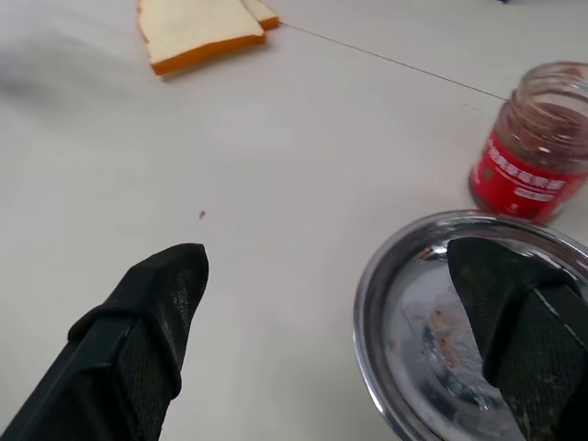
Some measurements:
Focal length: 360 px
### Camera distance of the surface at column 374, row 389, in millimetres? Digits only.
163

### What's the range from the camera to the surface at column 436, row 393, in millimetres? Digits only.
174

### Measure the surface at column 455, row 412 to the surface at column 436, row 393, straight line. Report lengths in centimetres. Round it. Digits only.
1

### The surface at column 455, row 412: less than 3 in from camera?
nope

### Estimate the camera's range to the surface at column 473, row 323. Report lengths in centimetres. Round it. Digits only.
8

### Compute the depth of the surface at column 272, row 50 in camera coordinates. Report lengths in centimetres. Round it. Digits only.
35

